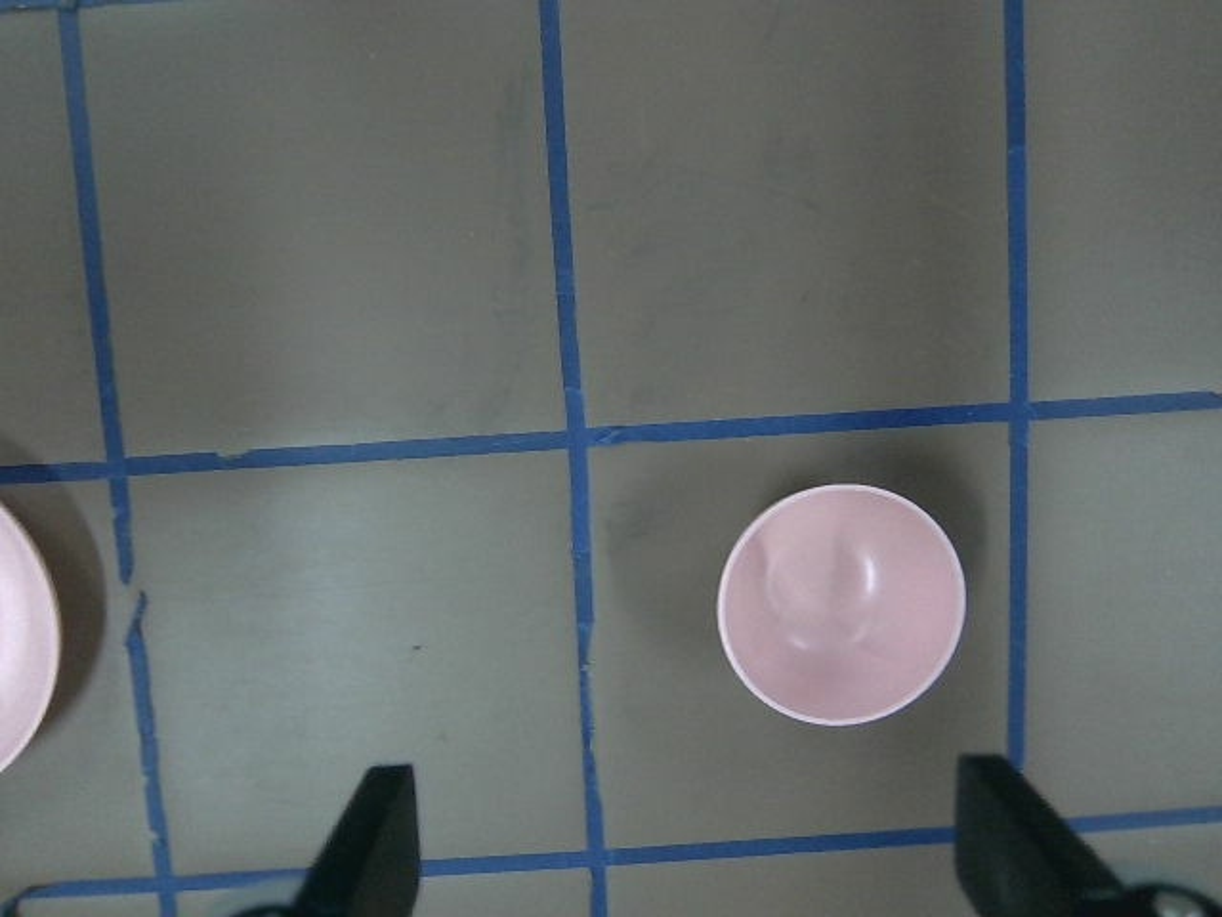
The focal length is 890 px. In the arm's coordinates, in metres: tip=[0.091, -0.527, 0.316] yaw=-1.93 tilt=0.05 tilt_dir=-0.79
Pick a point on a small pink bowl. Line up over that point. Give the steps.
Small pink bowl: pixel (842, 597)
Going straight down, the gripper lands at: (630, 534)
Gap right in the picture ≈ 0.114 m
Gap up in the picture ≈ -0.037 m
Picture right, in the arm's axes = (cos(yaw), sin(yaw)) = (cos(-1.93), sin(-1.93)) = (-0.352, -0.936)
Picture up, in the arm's axes = (-sin(yaw), cos(yaw)) = (0.936, -0.352)
Move = gap right · picture right + gap up · picture up = 0.114 · (-0.352, -0.936) + (-0.037) · (0.936, -0.352) = (-0.075, -0.094) m
Target = tip + move = (0.091, -0.527) + (-0.075, -0.094) = (0.016, -0.621) m
Length of the move = √((-0.075)² + (-0.094)²) = 0.120 m
Lined up before moving (within 0.02 m)? 0.120 ≥ 0.02, so no
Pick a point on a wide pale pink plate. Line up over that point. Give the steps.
Wide pale pink plate: pixel (27, 597)
Going straight down, the gripper lands at: (630, 534)
Gap right in the picture ≈ -0.320 m
Gap up in the picture ≈ -0.023 m
Picture right, in the arm's axes = (cos(yaw), sin(yaw)) = (cos(-1.93), sin(-1.93)) = (-0.352, -0.936)
Picture up, in the arm's axes = (-sin(yaw), cos(yaw)) = (0.936, -0.352)
Move = gap right · picture right + gap up · picture up = -0.320 · (-0.352, -0.936) + (-0.023) · (0.936, -0.352) = (0.091, 0.308) m
Target = tip + move = (0.091, -0.527) + (0.091, 0.308) = (0.182, -0.219) m
Length of the move = √(0.091² + 0.308²) = 0.321 m
Lined up before moving (within 0.02 m)? 0.321 ≥ 0.02, so no
